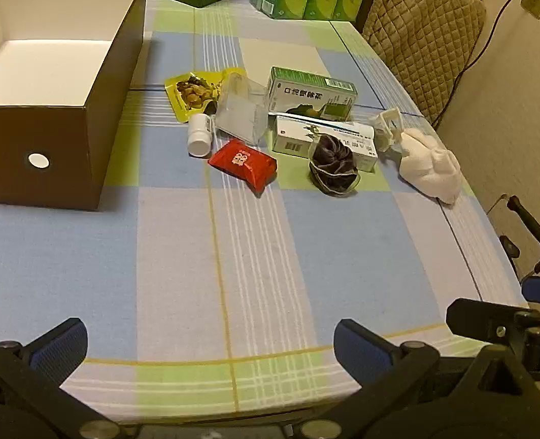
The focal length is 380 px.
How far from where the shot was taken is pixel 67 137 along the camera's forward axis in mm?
247

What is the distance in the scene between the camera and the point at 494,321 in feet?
0.560

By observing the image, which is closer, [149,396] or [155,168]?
[149,396]

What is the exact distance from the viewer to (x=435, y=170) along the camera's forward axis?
1.440ft

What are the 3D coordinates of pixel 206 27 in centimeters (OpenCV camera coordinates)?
(-10.1, -33.7, 59.6)

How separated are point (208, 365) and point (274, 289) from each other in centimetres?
9.0

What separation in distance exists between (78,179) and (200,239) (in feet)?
0.393

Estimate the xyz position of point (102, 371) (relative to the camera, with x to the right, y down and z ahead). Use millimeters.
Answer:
(-119, 111, 241)

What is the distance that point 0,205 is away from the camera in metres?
0.291

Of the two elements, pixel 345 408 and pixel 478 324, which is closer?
pixel 345 408

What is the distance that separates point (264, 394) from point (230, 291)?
9.1cm

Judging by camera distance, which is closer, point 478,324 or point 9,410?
point 9,410

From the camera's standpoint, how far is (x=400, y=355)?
3.67 inches

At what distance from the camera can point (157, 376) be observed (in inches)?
9.94

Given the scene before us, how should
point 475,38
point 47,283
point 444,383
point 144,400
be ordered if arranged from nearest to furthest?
point 444,383
point 144,400
point 47,283
point 475,38

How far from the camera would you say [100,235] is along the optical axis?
0.308 metres

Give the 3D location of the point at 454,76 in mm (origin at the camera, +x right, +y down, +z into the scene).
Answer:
(583, -433, 1012)

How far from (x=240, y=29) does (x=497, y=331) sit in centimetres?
62.7

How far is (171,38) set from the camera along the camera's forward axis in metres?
0.545

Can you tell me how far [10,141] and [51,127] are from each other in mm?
40

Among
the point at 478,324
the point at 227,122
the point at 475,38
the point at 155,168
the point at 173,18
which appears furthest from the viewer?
the point at 475,38

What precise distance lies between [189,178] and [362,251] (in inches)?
7.53

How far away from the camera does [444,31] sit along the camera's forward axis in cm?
89.5
